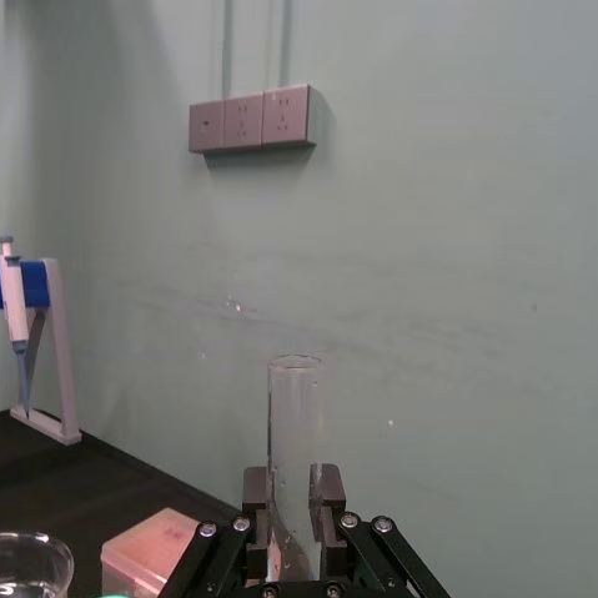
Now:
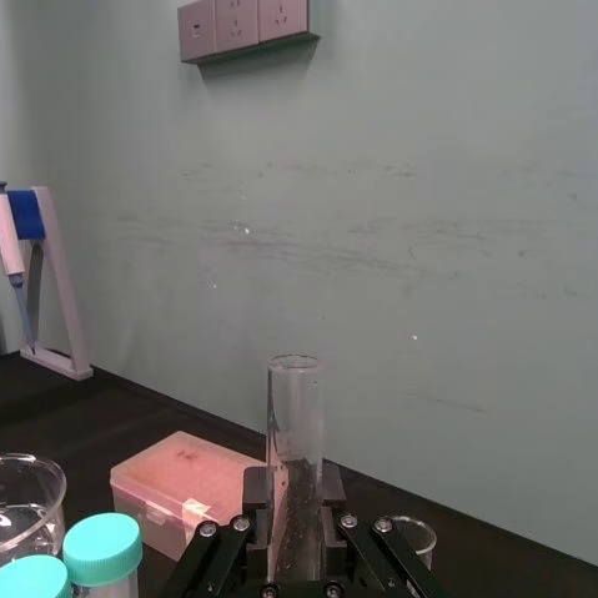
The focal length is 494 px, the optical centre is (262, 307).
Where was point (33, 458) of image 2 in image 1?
[46, 538]
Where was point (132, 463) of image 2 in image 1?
[123, 540]
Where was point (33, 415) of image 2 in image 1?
[22, 479]
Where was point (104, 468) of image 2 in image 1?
[94, 543]
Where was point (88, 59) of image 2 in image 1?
[101, 137]
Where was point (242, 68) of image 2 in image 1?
[244, 162]
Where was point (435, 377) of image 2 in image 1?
[408, 461]
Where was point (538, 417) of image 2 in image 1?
[503, 506]
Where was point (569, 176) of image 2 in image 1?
[531, 288]
